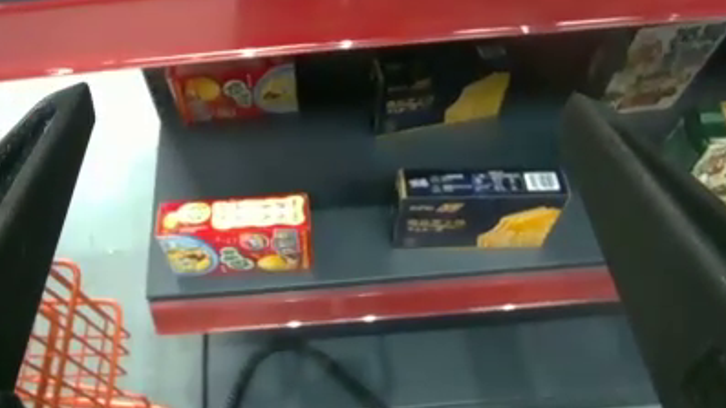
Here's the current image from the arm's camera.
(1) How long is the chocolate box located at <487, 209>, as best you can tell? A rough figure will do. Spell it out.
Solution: Seven inches
